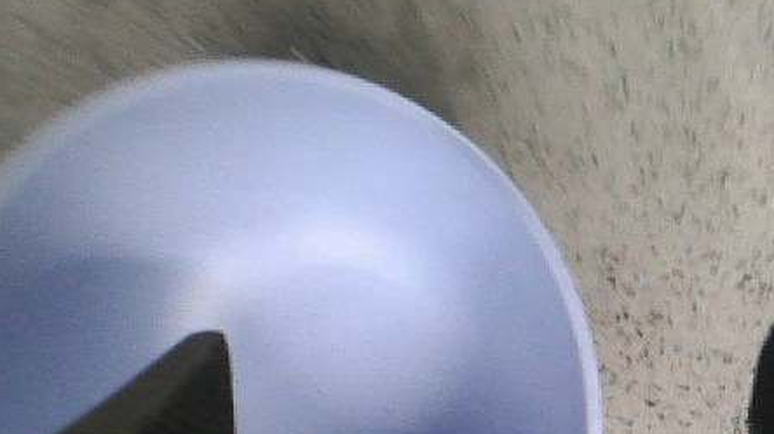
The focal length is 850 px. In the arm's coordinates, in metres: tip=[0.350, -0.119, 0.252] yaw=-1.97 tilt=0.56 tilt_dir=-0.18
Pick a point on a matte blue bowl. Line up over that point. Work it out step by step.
Matte blue bowl: at (283, 206)
Going straight down, the gripper lands at: (550, 362)
Error right in the picture ≈ -0.077 m
Error up in the picture ≈ 0.042 m
Picture right, in the arm's axes = (cos(yaw), sin(yaw)) = (cos(-1.97), sin(-1.97)) = (-0.389, -0.921)
Picture up, in the arm's axes = (-sin(yaw), cos(yaw)) = (0.921, -0.389)
Move = error right * picture right + error up * picture up = -0.077 * (-0.389, -0.921) + 0.042 * (0.921, -0.389) = (0.069, 0.055) m
Goal = tip + move = (0.350, -0.119) + (0.069, 0.055) = (0.419, -0.064) m
Length of the move = sqrt(0.069^2 + 0.055^2) = 0.088 m
Lined up before the move (within 0.02 m)? 0.088 >= 0.02, so no
